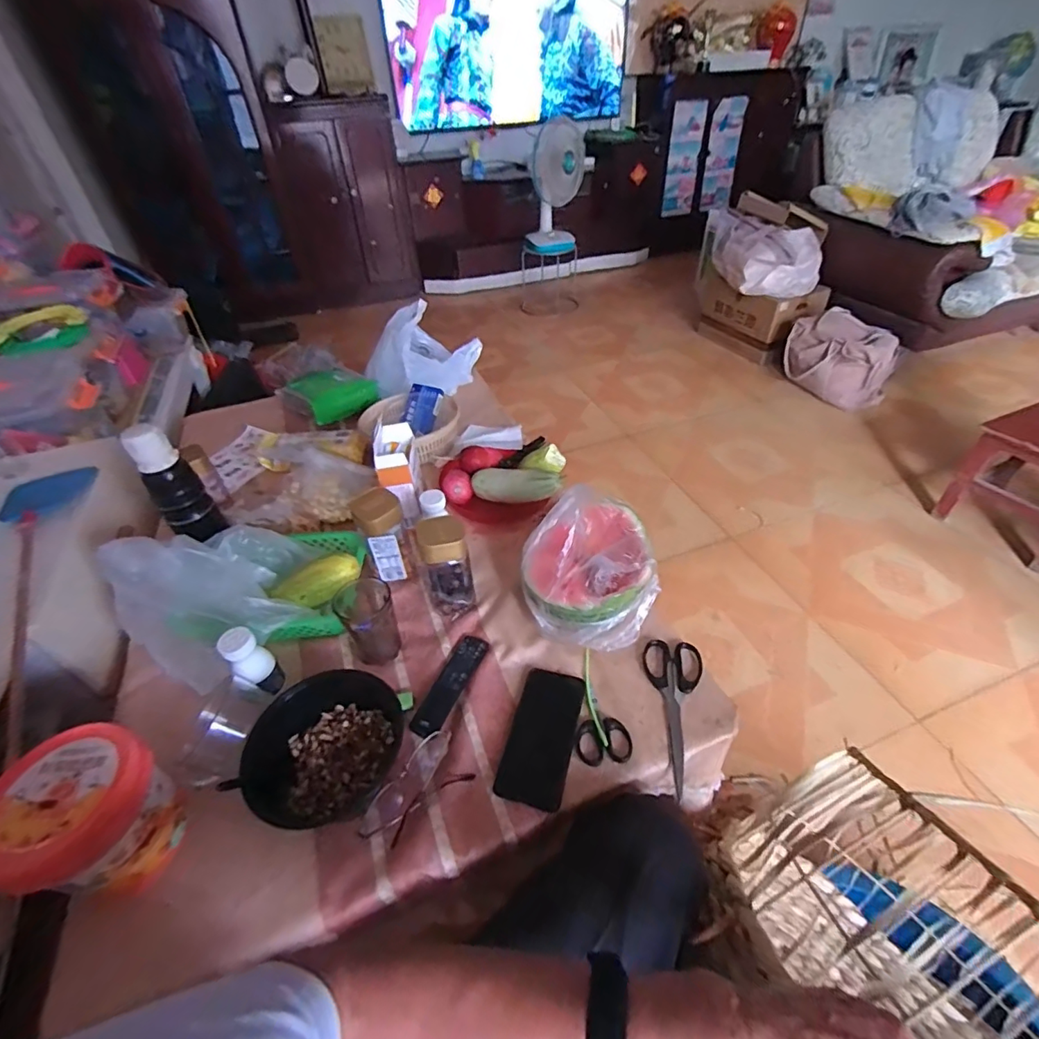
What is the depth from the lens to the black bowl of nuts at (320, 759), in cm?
58.0
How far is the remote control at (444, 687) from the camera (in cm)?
65.9
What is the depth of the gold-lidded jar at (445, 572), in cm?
73.3
